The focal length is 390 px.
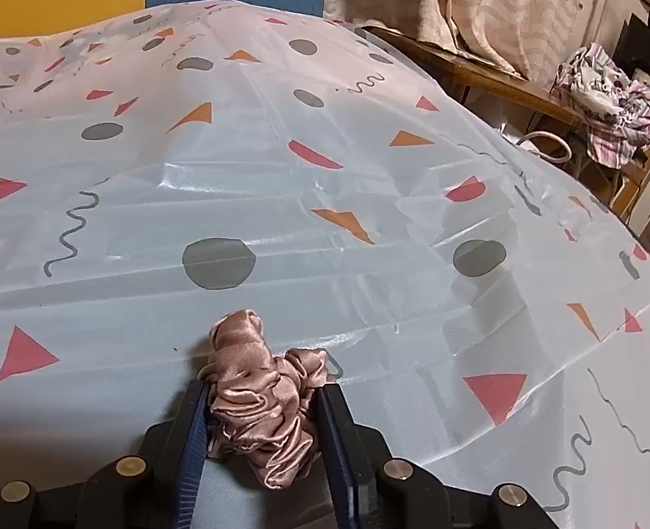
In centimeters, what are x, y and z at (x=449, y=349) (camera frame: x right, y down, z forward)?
(5.4, 3.5, 16.0)

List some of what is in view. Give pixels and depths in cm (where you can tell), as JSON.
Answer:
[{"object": "cluttered side shelf", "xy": [608, 101]}, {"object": "pink satin scrunchie", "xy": [265, 388], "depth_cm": 10.4}, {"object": "patterned tablecloth", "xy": [201, 165], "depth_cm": 20.7}]

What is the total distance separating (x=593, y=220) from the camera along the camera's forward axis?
0.326m

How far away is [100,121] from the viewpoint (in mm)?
248

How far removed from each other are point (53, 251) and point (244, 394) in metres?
0.115

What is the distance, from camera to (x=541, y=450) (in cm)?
13.0

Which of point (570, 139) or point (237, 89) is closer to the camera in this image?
point (237, 89)

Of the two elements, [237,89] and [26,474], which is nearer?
[26,474]

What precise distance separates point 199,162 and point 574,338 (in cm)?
23.4

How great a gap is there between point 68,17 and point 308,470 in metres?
0.839

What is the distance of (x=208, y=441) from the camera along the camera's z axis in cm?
10.0

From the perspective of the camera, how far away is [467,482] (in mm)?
117

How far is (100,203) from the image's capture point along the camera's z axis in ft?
0.566

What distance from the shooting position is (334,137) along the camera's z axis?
27.6cm

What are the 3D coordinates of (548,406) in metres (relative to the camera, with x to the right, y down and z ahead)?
(0.103, 0.060, 0.146)

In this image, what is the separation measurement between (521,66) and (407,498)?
1296 mm

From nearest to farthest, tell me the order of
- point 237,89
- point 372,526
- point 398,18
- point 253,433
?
point 372,526 → point 253,433 → point 237,89 → point 398,18

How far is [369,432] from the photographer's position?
0.094m
